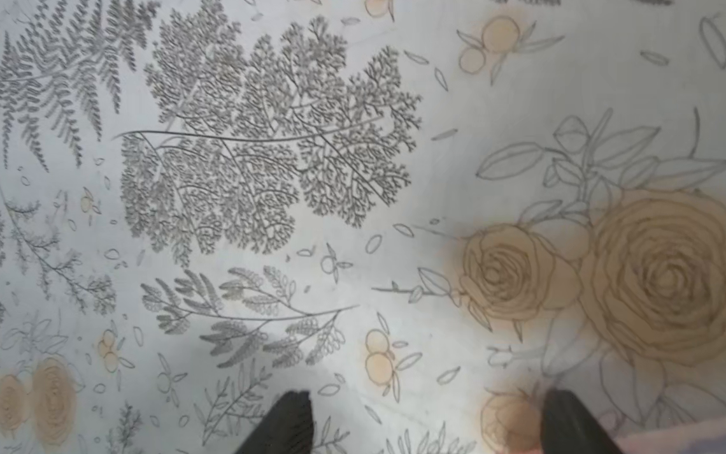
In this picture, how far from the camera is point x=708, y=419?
9.7cm
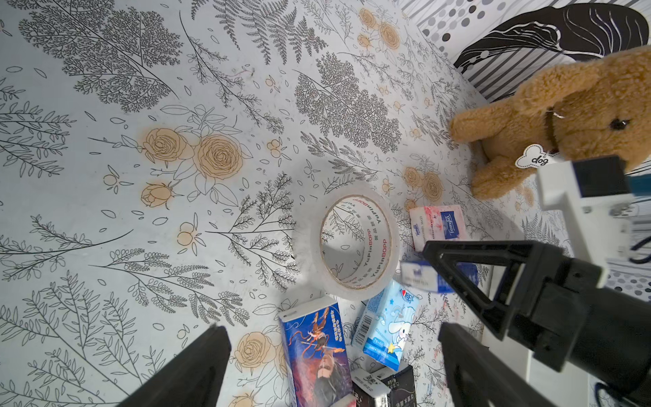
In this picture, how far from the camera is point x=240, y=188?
21.0cm
